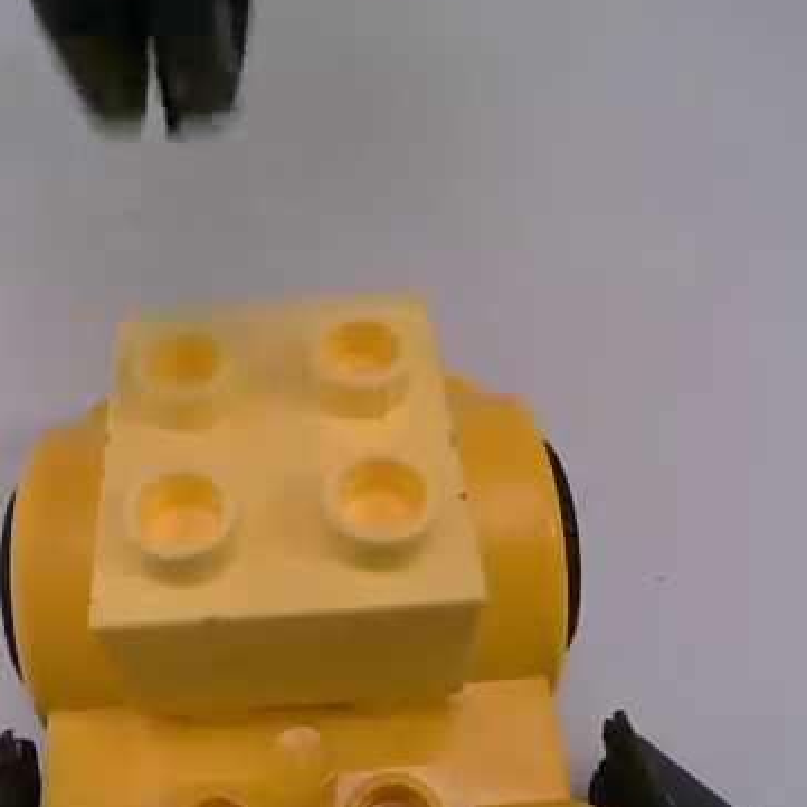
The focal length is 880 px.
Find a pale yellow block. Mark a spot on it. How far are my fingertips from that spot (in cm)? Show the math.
Where the fingertips would meet: pixel (307, 790), depth ≈ 9.5 cm
Pale yellow block: pixel (287, 537), depth ≈ 7.3 cm
Forward = object depth − fingertip depth = 7.3 − 9.5 = -2.2 cm
Right of the fingertips ≈ -0.2 cm
Down from the fingertips ≈ -2.9 cm
Total distance = √(forward² + right² + down²) = √((-2.2)² + (-0.2)² + (-2.9)²) = 3.6 cm
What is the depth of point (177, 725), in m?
0.09
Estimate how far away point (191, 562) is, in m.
0.07
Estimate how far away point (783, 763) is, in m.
0.10
